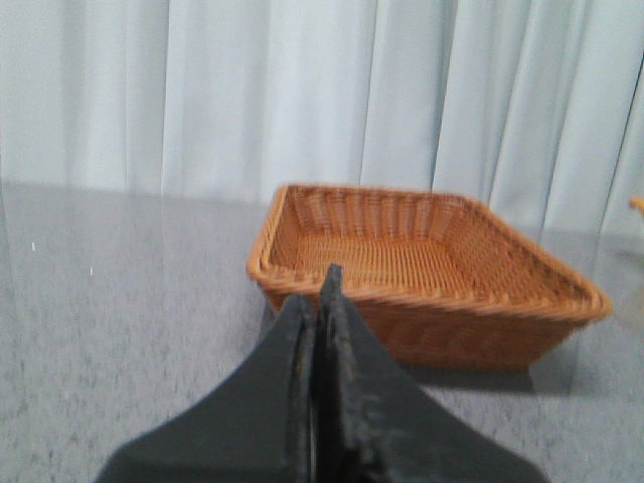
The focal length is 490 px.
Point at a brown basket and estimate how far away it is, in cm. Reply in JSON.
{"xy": [484, 286], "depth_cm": 46.2}
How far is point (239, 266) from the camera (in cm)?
51.4
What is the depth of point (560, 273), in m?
0.375
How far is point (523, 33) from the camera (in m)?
0.736
